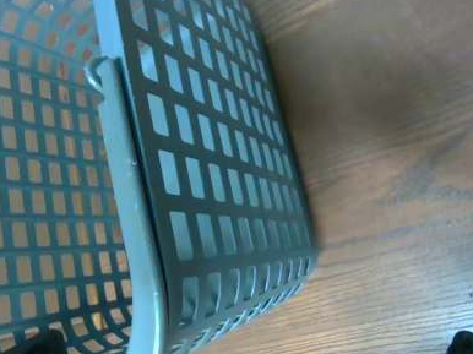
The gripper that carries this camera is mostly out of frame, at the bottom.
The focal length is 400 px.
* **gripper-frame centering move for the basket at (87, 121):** 19 centimetres to the left, 3 centimetres down
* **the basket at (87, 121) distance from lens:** 45 centimetres
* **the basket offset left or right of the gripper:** 19 centimetres to the left
